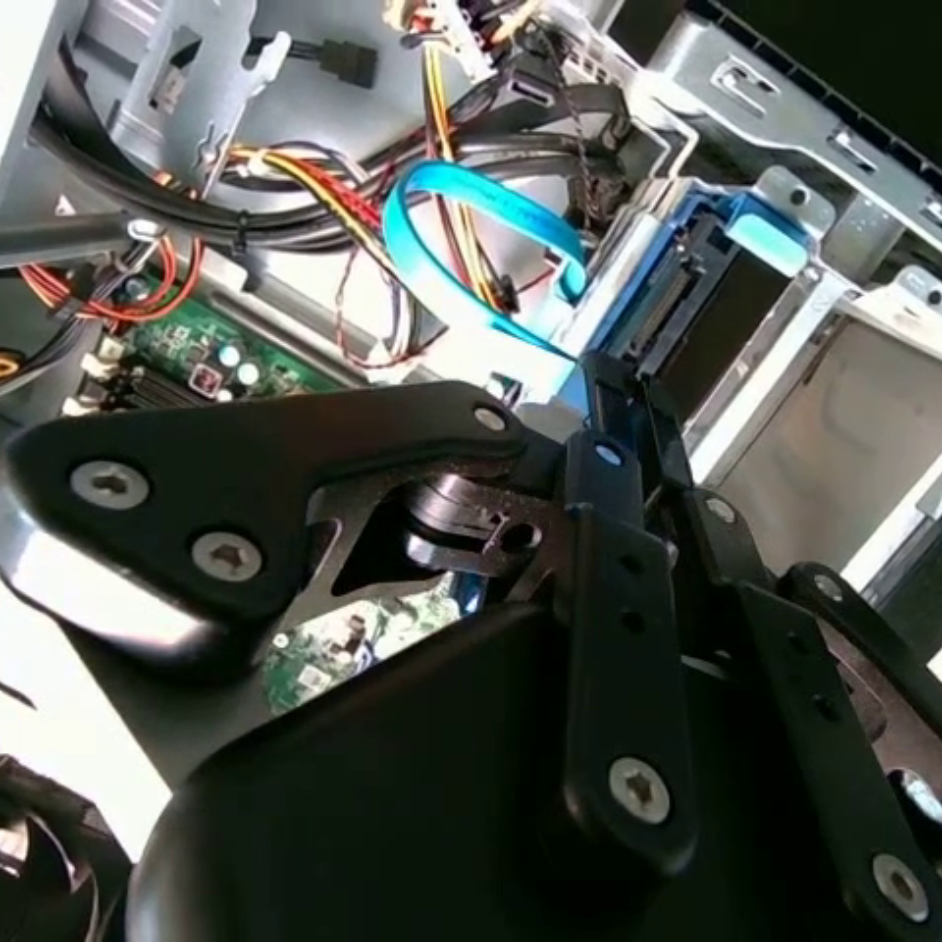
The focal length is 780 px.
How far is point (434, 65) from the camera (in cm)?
21.7
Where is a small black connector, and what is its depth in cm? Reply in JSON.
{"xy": [346, 59], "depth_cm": 28.2}
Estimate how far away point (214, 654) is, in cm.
7.0
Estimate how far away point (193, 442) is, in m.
0.082
